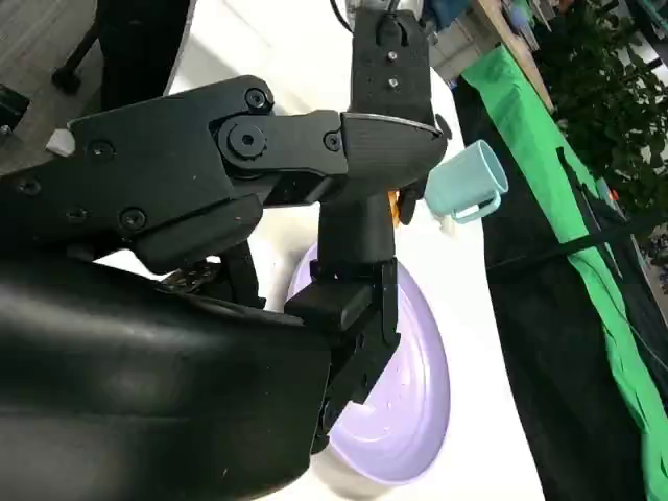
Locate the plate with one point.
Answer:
[407,418]

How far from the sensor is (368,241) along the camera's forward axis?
0.406 feet

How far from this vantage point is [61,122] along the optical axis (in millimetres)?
788

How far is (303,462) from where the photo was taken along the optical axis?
70 mm
